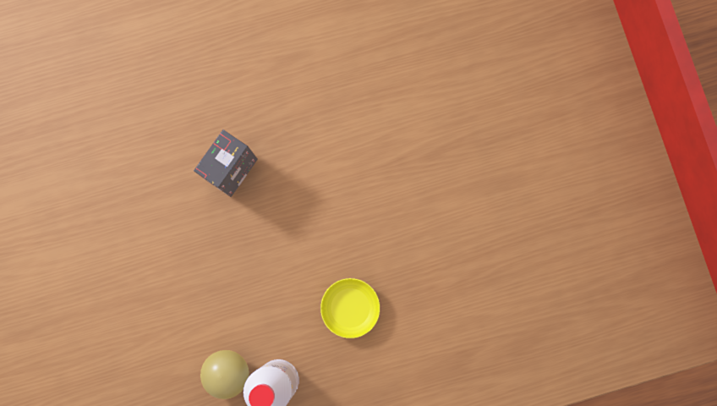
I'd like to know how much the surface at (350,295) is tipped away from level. About 0°.
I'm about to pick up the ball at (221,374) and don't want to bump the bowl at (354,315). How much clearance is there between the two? About 0.122 metres.
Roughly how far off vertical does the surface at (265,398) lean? About 90°.
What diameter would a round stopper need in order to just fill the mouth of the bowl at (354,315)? About 0.082 metres.
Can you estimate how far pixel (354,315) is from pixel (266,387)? About 0.220 metres.
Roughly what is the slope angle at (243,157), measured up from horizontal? About 89°.
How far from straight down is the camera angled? About 7°.
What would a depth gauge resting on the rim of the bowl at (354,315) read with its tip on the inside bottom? About 0.018 metres.
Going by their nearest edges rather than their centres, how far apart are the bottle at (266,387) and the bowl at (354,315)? About 0.075 metres.
